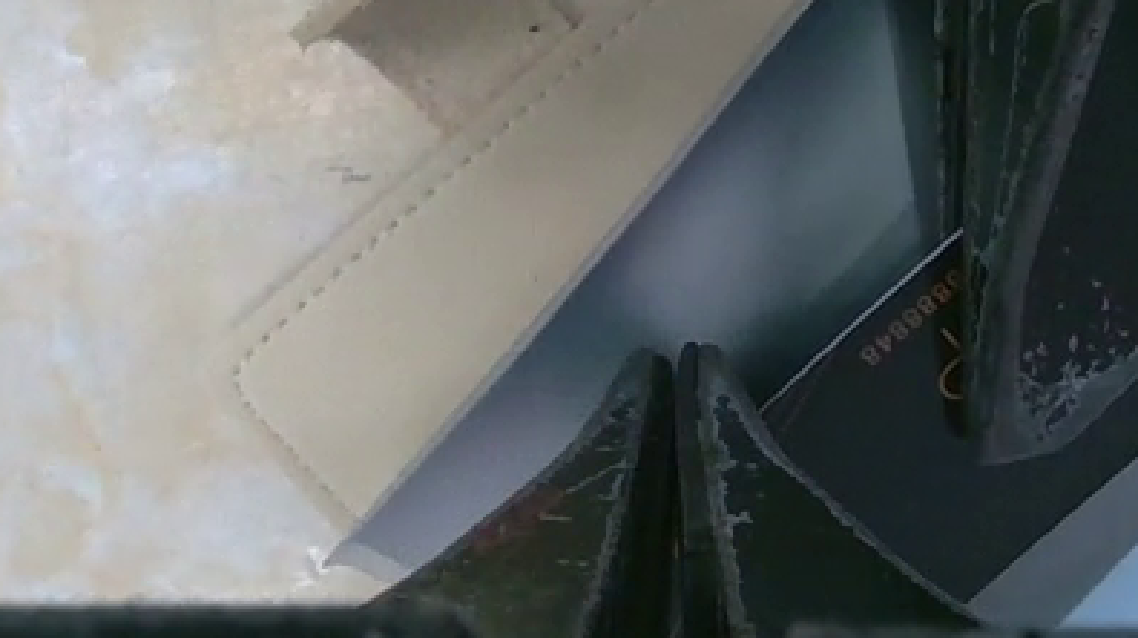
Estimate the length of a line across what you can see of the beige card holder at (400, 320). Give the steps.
True size ~ 2.3 cm
Opposite edges: (497, 93), (628, 218)
Size in the image = sqrt((628 - 497)**2 + (218 - 93)**2) = 181 px
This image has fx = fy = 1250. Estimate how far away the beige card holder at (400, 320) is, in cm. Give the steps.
Depth = focal length * true size / size in the image = 1250 * 2.3 / 181 = 15.9 cm
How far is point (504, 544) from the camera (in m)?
0.09
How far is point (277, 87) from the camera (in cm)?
15.4
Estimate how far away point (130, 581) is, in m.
0.16
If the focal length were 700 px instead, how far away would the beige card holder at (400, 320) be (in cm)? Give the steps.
Depth = focal length * true size / size in the image = 700 * 2.3 / 181 = 8.9 cm
